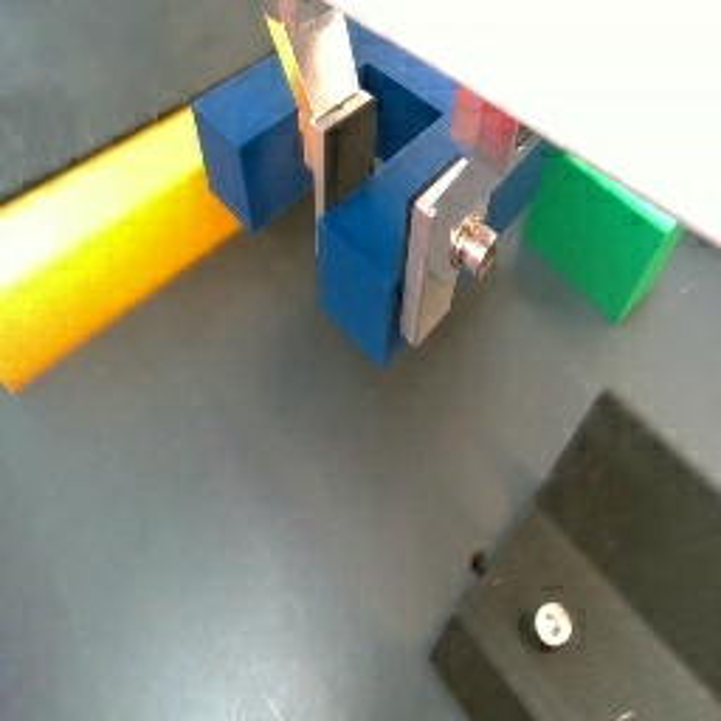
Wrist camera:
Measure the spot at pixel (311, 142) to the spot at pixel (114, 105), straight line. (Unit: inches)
7.4 inches

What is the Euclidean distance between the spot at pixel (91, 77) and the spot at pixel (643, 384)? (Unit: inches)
12.5 inches

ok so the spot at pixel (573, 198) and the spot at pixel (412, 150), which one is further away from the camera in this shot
the spot at pixel (573, 198)

